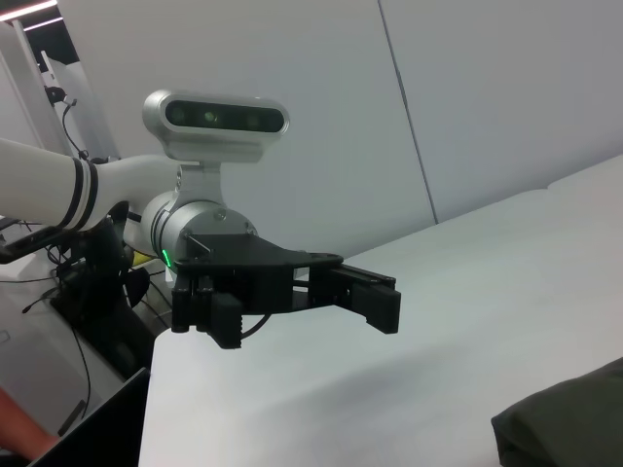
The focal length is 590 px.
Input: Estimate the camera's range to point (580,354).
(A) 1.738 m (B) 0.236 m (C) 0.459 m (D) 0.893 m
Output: (C)
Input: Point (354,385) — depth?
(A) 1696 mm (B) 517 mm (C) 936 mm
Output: (B)
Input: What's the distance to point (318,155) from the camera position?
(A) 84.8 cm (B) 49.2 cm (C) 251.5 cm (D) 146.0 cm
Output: (A)
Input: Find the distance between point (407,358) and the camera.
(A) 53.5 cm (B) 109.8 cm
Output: (A)
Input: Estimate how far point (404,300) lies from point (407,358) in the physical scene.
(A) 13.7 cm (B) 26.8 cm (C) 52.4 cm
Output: (A)
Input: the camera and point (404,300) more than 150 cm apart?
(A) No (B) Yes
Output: (A)
